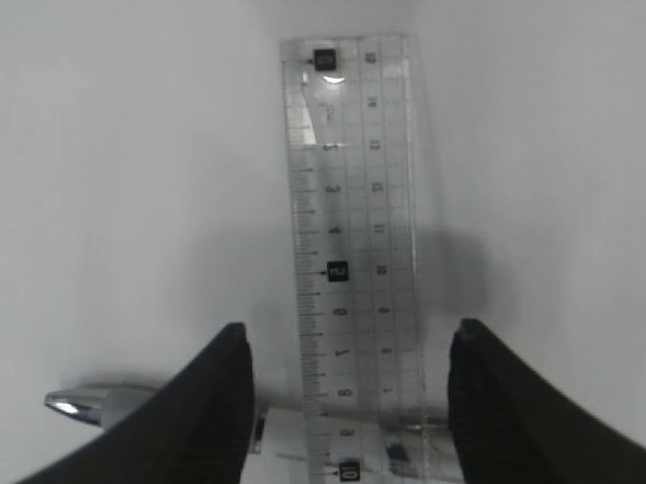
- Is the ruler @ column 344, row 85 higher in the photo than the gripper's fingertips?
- Yes.
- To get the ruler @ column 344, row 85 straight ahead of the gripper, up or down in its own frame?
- Shift up.
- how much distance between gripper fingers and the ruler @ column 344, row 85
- About 5.9 centimeters from the ruler @ column 344, row 85.
